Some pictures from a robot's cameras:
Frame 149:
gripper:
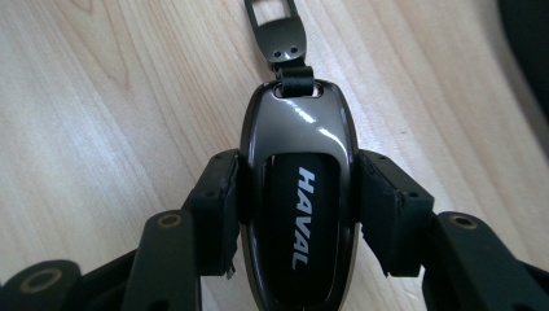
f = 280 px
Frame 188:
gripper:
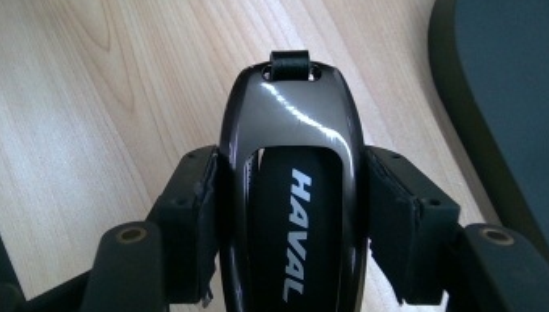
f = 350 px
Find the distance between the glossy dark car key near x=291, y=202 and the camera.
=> The glossy dark car key near x=291, y=202 sits about 0.089 m away.
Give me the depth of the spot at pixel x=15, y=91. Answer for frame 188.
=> Its depth is about 0.200 m.
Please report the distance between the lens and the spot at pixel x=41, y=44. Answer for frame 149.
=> It's about 0.132 m away.
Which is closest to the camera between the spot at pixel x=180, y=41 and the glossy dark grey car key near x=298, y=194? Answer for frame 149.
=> The closer one is the glossy dark grey car key near x=298, y=194.
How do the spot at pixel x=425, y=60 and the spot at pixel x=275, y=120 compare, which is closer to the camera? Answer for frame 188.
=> The closer one is the spot at pixel x=275, y=120.
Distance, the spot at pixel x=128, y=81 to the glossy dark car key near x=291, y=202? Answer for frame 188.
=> Straight line: 0.155 m.
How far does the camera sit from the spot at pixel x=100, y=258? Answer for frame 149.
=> About 0.134 m from the camera.
